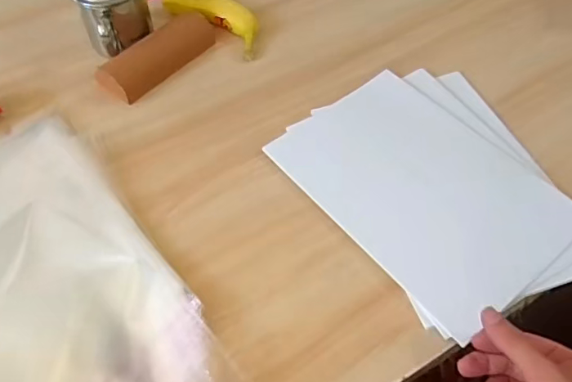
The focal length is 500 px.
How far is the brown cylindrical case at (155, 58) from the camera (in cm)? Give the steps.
Edge pixels: (107, 91), (207, 19)
Real size ≈ 15.8 cm
Size in pixels = √((207 - 107)² + (91 - 19)²) = 123 px
Distance = focal length × real size / size in pixels = 500 × 15.8 / 123 = 64.2 cm
